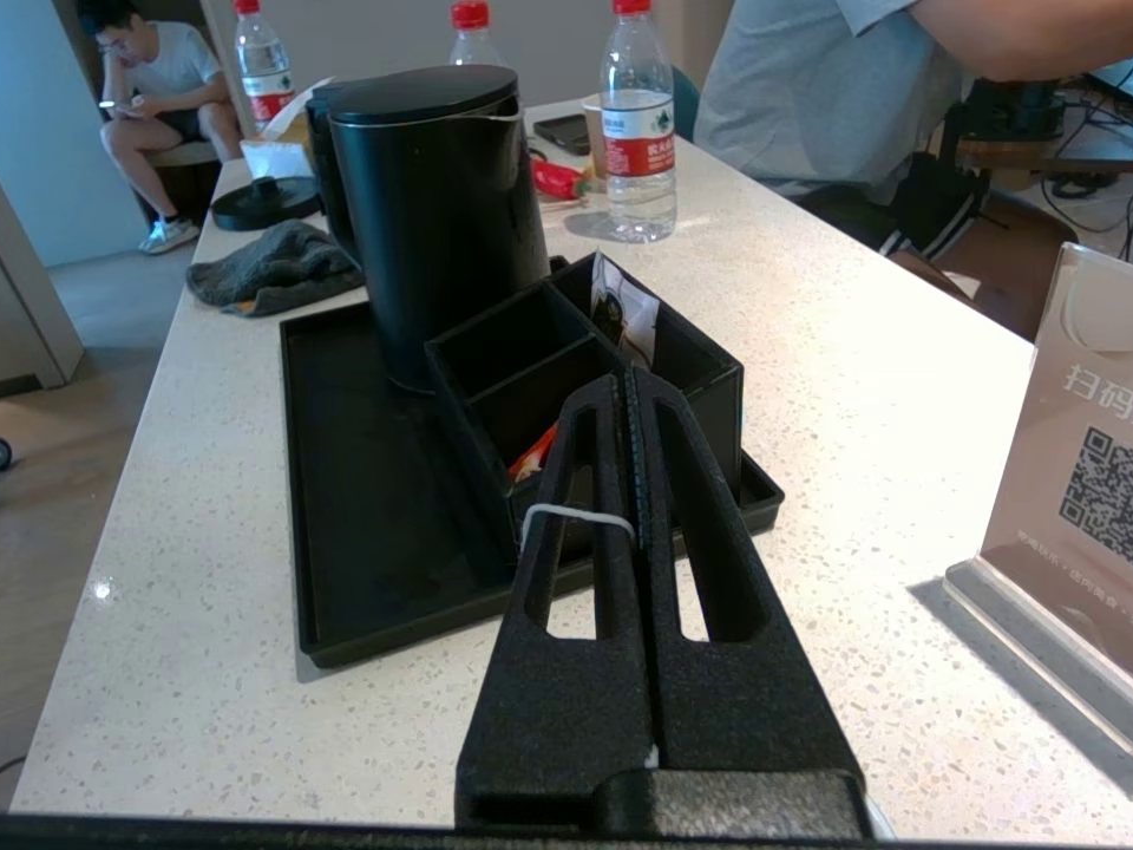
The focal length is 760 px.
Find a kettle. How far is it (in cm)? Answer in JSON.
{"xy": [433, 214], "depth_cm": 45.3}
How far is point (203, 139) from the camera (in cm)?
322.3
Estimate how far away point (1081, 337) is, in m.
0.263
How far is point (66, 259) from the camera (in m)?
3.246
